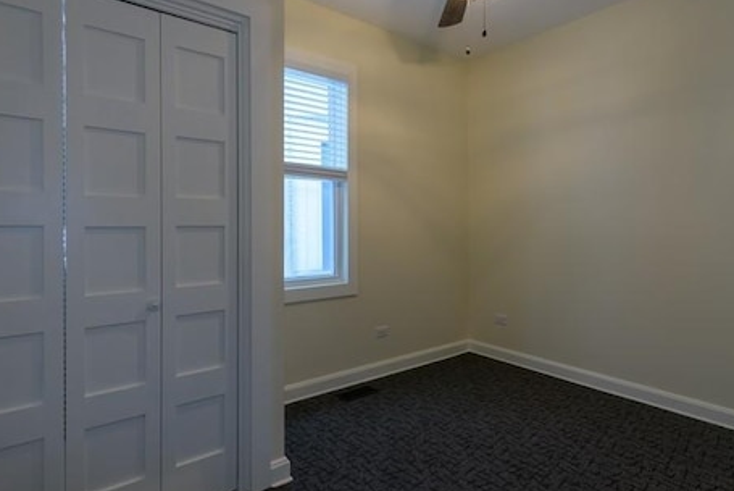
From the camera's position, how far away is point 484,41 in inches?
149

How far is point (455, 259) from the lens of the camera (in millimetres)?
4150

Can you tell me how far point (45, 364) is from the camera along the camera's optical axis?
1591mm

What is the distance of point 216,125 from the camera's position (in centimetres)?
193

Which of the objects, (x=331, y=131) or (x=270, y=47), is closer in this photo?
(x=270, y=47)

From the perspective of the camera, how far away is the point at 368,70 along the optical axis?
3.49m

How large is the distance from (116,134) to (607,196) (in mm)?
3131

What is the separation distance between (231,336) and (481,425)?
1.66 m

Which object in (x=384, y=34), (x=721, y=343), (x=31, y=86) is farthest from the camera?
(x=384, y=34)

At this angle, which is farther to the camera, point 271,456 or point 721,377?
point 721,377

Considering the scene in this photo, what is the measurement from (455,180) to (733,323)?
2253 mm

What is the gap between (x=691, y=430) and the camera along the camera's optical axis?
2678 millimetres

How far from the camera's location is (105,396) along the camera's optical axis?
5.63 ft

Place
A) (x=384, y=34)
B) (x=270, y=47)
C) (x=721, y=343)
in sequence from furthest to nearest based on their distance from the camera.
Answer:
(x=384, y=34)
(x=721, y=343)
(x=270, y=47)

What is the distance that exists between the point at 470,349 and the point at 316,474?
2.38 m

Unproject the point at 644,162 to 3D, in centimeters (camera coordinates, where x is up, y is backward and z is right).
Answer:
(57, -304, 190)

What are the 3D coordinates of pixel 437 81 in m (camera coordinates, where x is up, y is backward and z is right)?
(1.47, -3.96, 0.64)

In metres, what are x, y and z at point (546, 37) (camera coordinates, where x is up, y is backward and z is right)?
(1.68, -3.57, 1.45)

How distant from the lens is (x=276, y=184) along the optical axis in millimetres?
2079

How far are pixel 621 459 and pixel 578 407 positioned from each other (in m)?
0.67

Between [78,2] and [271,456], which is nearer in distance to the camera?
[78,2]

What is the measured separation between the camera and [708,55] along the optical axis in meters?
2.73

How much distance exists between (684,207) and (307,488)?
2.80 metres
